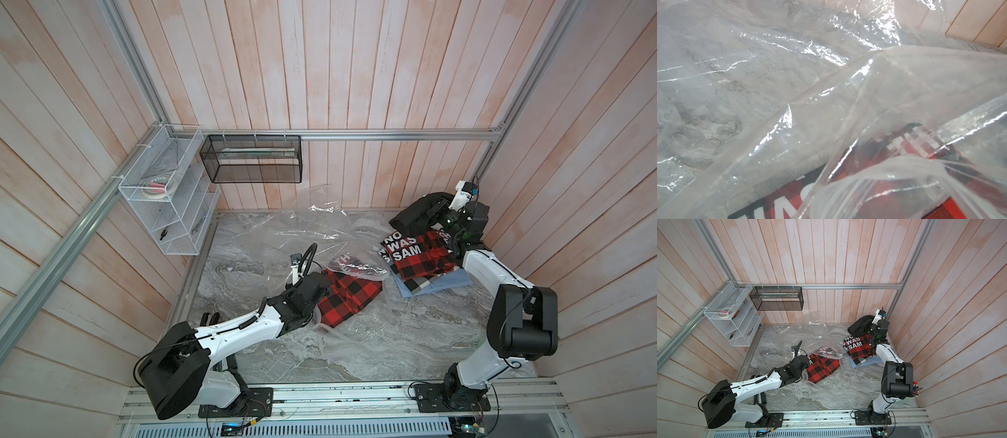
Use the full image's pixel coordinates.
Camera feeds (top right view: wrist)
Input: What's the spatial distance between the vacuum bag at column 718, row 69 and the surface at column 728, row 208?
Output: About 18.0 centimeters.
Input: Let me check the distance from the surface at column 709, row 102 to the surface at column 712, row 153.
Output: About 6.8 centimeters.
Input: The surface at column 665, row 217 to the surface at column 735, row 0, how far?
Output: About 35.1 centimeters.
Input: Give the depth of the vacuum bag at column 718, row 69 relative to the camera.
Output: About 29.7 centimeters.
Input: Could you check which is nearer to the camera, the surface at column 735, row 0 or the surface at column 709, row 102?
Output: The surface at column 709, row 102.
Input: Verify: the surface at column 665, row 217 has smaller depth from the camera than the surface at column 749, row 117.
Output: Yes.
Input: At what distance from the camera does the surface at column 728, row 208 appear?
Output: About 20.5 centimeters.
